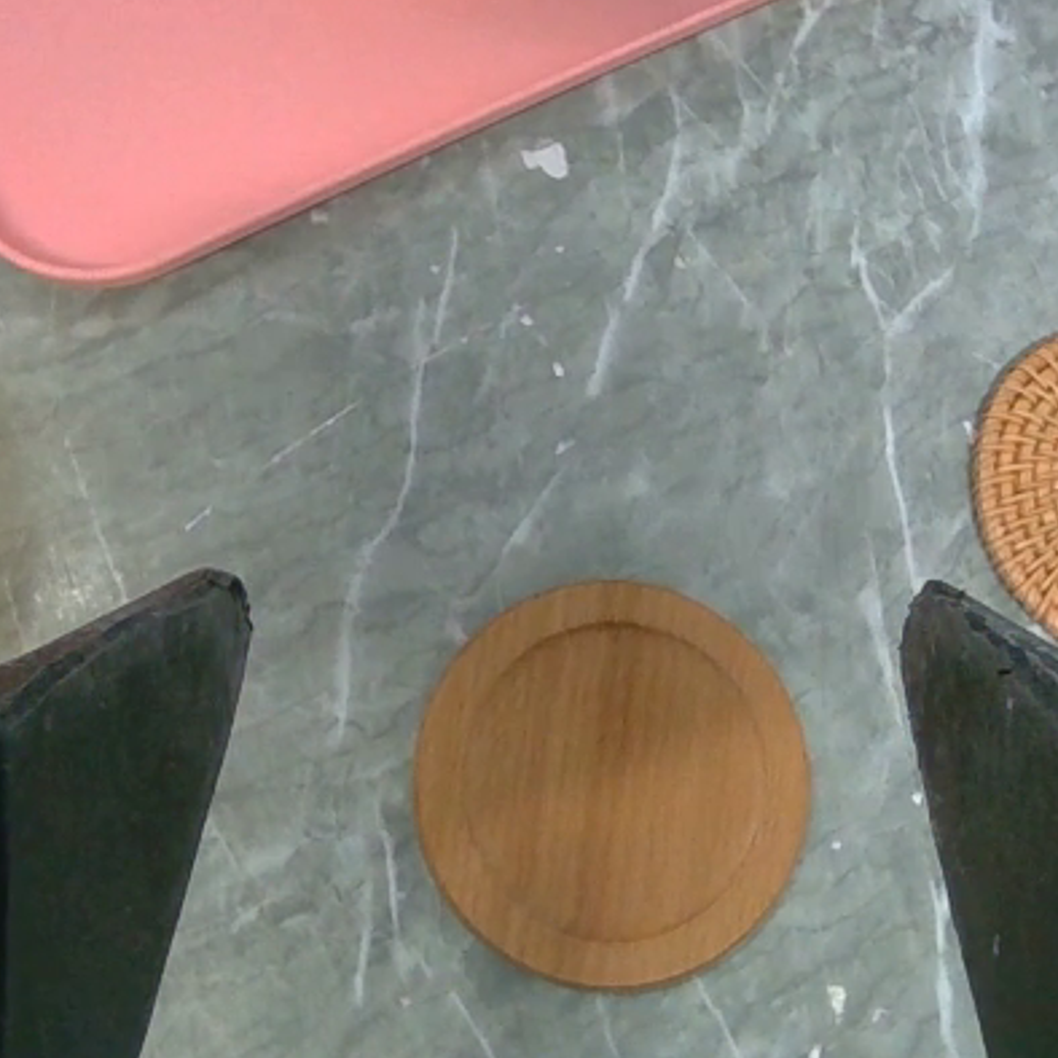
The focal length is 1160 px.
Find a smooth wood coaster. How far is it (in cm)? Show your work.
Location: (613, 747)
Endpoints: (610, 584), (610, 989)
Span in pixels = 989 - 584 = 405 px
Real span ~ 8.8 cm
Depth = focal length * real span / span in pixels = 1160 * 8.8 / 405 = 25.2 cm
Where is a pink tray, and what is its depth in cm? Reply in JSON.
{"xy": [170, 73], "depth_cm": 30.8}
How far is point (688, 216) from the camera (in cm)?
31.8
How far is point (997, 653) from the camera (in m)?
0.112
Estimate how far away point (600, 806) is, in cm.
26.0
